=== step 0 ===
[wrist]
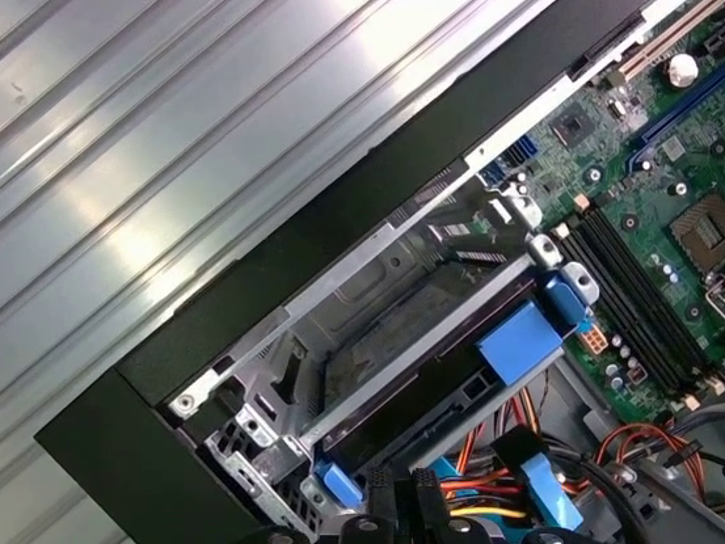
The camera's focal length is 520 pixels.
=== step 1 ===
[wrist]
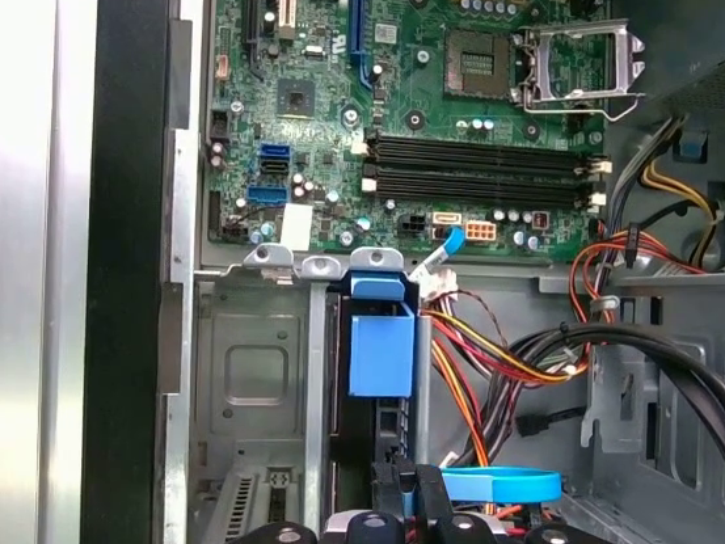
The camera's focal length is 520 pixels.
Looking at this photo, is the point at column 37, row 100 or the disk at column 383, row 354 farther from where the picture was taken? point at column 37, row 100
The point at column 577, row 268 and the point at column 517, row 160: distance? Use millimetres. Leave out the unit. 77
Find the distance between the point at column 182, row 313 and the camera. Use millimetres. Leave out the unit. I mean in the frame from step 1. 151
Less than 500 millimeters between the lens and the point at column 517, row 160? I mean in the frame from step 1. yes
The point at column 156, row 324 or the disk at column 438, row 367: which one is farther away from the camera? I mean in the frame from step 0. point at column 156, row 324
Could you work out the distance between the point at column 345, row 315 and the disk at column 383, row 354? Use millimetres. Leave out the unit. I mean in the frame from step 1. 18
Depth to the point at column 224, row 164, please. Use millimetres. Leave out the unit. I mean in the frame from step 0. 332
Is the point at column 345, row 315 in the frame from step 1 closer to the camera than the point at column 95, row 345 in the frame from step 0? yes
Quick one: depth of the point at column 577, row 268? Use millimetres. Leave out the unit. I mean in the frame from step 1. 322
